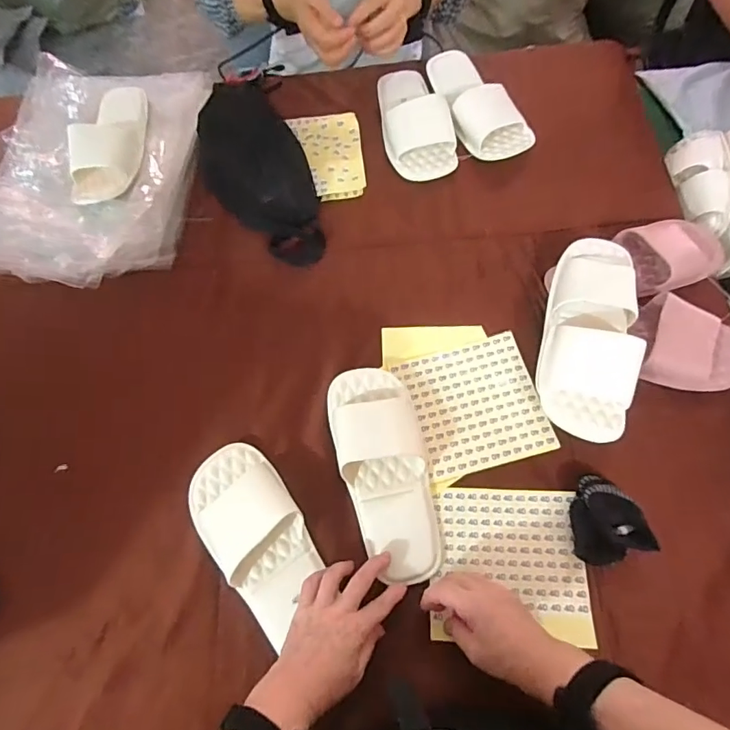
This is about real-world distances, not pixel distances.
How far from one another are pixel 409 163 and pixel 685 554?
632 millimetres

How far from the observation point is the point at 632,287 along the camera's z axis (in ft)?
1.924

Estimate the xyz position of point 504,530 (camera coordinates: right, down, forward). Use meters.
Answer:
(0.159, 0.188, 0.541)

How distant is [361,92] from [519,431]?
24.10 inches

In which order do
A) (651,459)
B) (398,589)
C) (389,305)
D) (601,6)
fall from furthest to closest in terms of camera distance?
1. (601,6)
2. (389,305)
3. (651,459)
4. (398,589)

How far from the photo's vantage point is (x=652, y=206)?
70.3 centimetres

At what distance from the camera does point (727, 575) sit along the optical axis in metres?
0.514

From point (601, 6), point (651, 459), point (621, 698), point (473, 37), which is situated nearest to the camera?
point (621, 698)

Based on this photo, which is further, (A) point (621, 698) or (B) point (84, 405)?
(B) point (84, 405)

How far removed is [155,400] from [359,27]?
58.8cm

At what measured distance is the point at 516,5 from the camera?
1.537m

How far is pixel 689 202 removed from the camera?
73.4cm

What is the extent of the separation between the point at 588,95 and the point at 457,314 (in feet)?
1.402

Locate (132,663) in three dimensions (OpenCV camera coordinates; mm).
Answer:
(-248, 319, 507)

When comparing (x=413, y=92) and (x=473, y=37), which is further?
(x=473, y=37)

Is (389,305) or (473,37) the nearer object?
(389,305)

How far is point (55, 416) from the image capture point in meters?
0.596

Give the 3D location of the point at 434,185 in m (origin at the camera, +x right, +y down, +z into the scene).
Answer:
(0.107, -0.277, 0.731)

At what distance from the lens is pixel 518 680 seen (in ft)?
1.326

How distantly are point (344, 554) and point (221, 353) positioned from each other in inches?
11.62

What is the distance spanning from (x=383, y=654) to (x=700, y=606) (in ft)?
1.119

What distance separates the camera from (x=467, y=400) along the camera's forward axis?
0.597 metres

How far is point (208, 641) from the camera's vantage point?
0.510 meters
